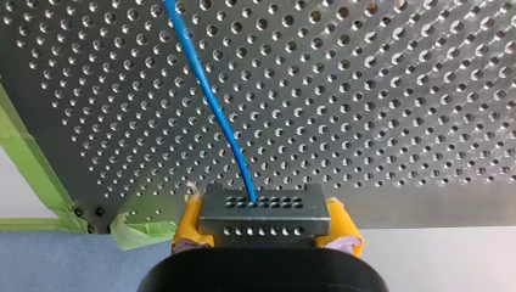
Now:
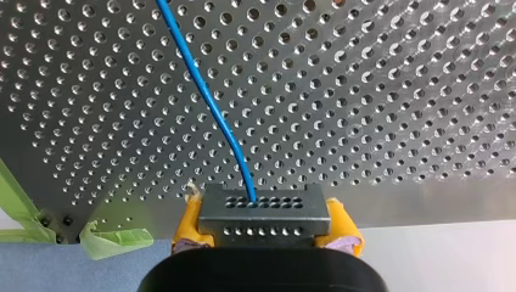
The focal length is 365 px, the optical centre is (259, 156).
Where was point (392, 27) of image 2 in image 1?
[394, 38]
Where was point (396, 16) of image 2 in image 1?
[398, 27]
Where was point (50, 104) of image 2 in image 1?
[72, 102]
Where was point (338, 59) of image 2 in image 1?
[342, 67]
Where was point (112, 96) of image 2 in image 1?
[130, 97]
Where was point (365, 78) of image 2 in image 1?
[368, 86]
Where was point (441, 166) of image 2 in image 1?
[441, 171]
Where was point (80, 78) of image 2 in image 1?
[101, 80]
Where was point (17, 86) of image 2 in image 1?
[43, 86]
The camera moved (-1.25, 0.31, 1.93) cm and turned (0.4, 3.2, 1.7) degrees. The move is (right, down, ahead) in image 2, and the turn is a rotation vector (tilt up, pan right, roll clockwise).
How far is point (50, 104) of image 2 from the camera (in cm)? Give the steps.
In image 1: (72, 102)
Lens distortion: small
With the camera's turn undone = (72, 102) rotated by (-0.4, -3.2, -1.7) degrees = (44, 109)
Parallax in x = 44 - 50 = -6 px, too small to triangulate
Depth ≈ 32.7 cm
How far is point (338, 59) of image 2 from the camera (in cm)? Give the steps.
In image 1: (342, 67)
Lens distortion: small
With the camera's turn undone = (342, 67) rotated by (-0.4, -3.2, -1.7) degrees = (318, 69)
Parallax in x = 318 - 338 = -20 px
Pixels from centre = 318 - 259 = 59 px
Depth = (focal length * move right - pixels from centre * move ahead) / parallax = (365 * (-1.25) - 59 * 1.93) / (-20) = (-456.25 - 113.87) / (-20) = -570.12 / (-20) = 28.5 cm
